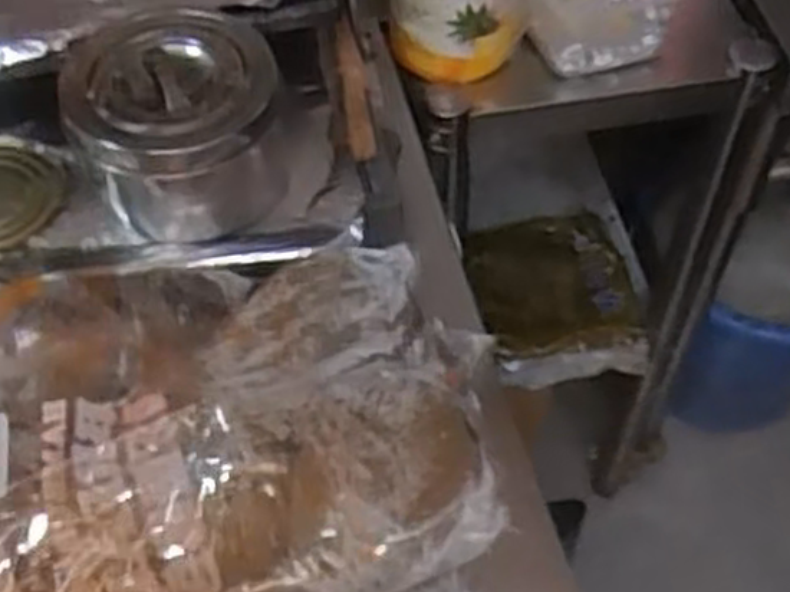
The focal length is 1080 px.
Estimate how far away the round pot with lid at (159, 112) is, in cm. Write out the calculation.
Endpoints: (177, 9), (177, 244)
Physical span ≈ 14.2 cm
Span in the image = 244 - 9 = 235 px
Depth = focal length · physical span / span in the image = 1080 · 14.2 / 235 = 65.3 cm
